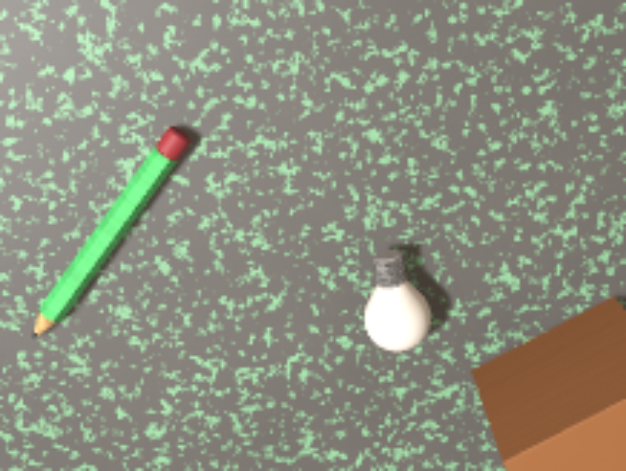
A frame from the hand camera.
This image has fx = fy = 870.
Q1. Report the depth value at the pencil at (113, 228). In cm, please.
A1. about 34.7cm

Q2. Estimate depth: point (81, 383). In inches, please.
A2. about 14.9in

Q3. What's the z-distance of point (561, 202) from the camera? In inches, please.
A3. about 13.8in

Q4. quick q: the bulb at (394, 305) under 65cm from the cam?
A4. yes

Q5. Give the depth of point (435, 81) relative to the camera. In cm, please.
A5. about 33.6cm

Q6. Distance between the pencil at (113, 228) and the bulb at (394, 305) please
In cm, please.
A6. about 11.2cm

